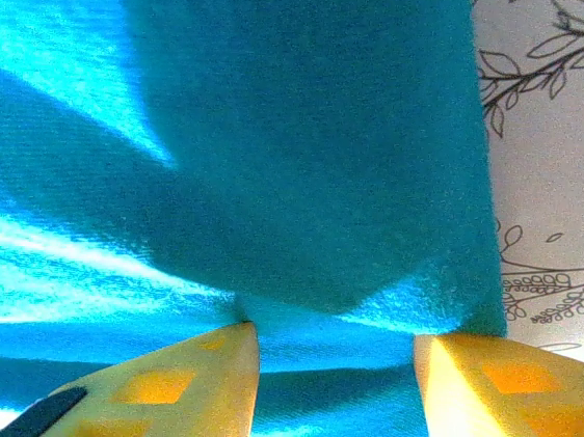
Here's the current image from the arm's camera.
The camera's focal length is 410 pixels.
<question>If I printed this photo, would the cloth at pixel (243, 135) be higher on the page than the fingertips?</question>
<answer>Yes.</answer>
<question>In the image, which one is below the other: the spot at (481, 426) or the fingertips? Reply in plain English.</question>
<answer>The spot at (481, 426) appears below the fingertips in the image.</answer>
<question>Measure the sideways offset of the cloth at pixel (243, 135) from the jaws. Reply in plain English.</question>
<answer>About 0.015 m left, I think.</answer>
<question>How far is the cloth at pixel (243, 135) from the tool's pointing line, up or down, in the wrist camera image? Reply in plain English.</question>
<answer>Should be 0.053 m up.</answer>
